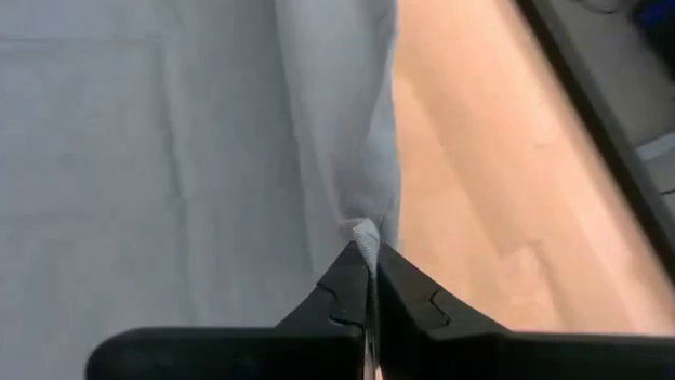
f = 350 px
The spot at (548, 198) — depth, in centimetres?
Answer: Roughly 30.6 centimetres
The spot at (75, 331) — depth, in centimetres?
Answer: Roughly 19.2 centimetres
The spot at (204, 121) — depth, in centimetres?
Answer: Roughly 24.3 centimetres
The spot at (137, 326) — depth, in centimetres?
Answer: Roughly 20.1 centimetres
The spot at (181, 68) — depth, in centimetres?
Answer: Roughly 24.8 centimetres
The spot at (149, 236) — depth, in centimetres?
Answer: Roughly 21.5 centimetres
